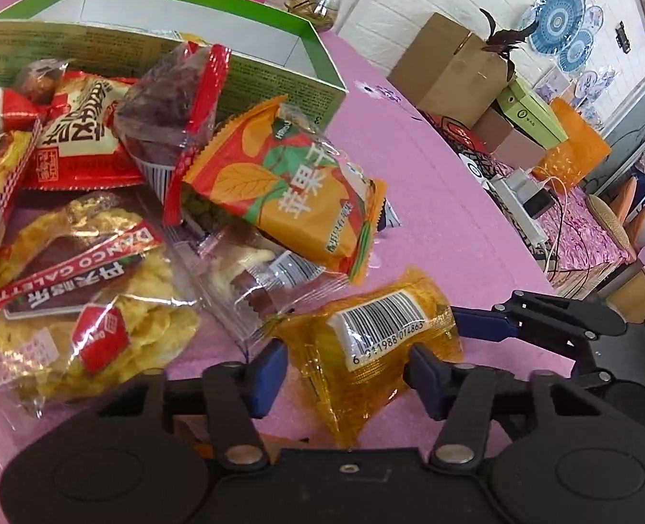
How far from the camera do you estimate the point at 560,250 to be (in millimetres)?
778

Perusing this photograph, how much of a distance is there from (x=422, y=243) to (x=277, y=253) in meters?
0.172

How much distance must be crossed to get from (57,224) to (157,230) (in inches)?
1.90

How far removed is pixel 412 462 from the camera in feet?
0.182

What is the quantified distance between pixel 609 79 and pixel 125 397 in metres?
2.022

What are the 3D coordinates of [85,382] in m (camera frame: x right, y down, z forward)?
(-0.080, 0.039, 0.094)

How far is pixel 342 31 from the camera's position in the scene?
72.3cm

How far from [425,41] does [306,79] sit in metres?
0.750

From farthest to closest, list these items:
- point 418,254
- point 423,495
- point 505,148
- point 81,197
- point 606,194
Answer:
point 606,194 → point 505,148 → point 418,254 → point 81,197 → point 423,495

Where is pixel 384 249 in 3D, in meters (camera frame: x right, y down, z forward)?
(0.045, -0.009, 0.260)

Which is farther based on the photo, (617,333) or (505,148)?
(505,148)

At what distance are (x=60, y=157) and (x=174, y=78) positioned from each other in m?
0.072

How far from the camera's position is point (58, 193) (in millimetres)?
144

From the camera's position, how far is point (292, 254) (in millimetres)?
156

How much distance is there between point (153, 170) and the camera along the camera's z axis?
141mm

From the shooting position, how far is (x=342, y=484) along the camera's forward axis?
0.052 m

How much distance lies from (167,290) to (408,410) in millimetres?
136

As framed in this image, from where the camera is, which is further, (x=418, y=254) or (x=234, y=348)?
(x=418, y=254)

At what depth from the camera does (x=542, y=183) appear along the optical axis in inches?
27.63

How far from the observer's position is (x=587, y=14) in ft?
2.594

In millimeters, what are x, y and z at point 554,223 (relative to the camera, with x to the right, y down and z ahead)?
(620, -107, 812)

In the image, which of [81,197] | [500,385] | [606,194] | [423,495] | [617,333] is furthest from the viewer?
[606,194]

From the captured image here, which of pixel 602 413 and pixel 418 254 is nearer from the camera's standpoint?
pixel 602 413
